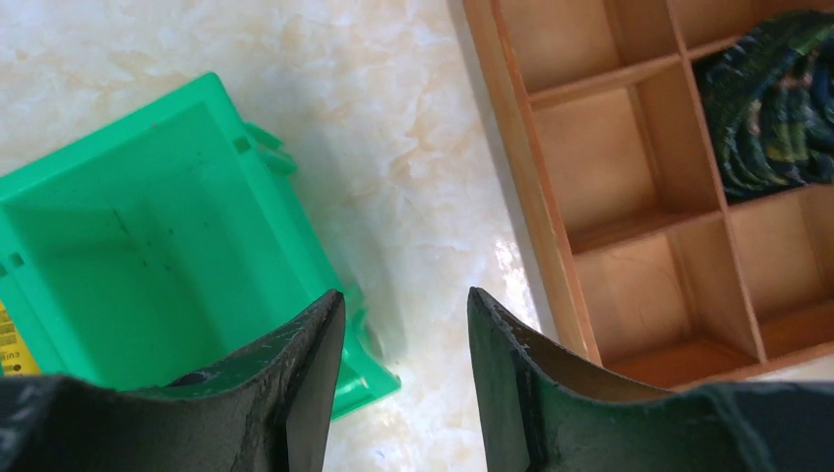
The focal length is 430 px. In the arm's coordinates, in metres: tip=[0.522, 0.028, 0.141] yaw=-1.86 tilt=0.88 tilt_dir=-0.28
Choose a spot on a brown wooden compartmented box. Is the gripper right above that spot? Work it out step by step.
Brown wooden compartmented box: at (687, 277)
Spot straight below the gripper: (411, 273)
Error right in the picture ~ 0.172 m
Error up in the picture ~ -0.002 m
Picture right, in the arm's axes = (cos(yaw), sin(yaw)) = (cos(-1.86), sin(-1.86)) = (-0.285, -0.958)
Picture up, in the arm's axes = (-sin(yaw), cos(yaw)) = (0.958, -0.285)
Move = error right * picture right + error up * picture up = 0.172 * (-0.285, -0.958) + (-0.002) * (0.958, -0.285) = (-0.051, -0.164) m
Target = tip + move = (0.522, 0.028) + (-0.051, -0.164) = (0.471, -0.136) m
Length of the move = sqrt((-0.051)**2 + (-0.164)**2) = 0.172 m
Lined up (within 0.02 m)? 0.172 >= 0.02, so no
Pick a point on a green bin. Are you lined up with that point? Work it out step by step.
Green bin: at (163, 263)
Spot straight below the gripper: (411, 273)
Error right in the picture ~ -0.152 m
Error up in the picture ~ 0.006 m
Picture right, in the arm's axes = (cos(yaw), sin(yaw)) = (cos(-1.86), sin(-1.86)) = (-0.285, -0.958)
Picture up, in the arm's axes = (-sin(yaw), cos(yaw)) = (0.958, -0.285)
Move = error right * picture right + error up * picture up = -0.152 * (-0.285, -0.958) + 0.006 * (0.958, -0.285) = (0.049, 0.144) m
Target = tip + move = (0.522, 0.028) + (0.049, 0.144) = (0.571, 0.172) m
Length of the move = sqrt(0.049**2 + 0.144**2) = 0.152 m
Lined up (within 0.02 m)? 0.152 >= 0.02, so no
